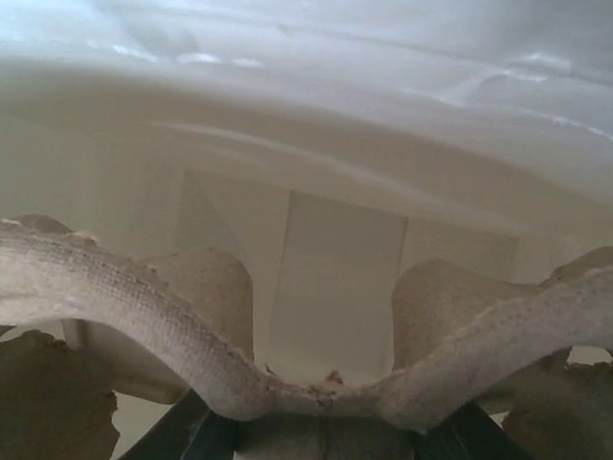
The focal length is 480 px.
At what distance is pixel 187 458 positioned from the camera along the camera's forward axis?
5.8 centimetres

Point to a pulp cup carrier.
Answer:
(317, 389)

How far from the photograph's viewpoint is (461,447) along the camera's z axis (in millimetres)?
59

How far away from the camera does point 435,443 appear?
67 mm

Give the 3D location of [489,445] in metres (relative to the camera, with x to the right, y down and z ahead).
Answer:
(0.022, 0.026, 0.059)

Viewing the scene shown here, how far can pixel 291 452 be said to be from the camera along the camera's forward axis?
3.04 inches

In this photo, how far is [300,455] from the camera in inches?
3.05

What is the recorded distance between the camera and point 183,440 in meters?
0.061

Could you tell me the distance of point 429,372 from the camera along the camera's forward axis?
0.209ft

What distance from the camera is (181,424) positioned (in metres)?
0.065
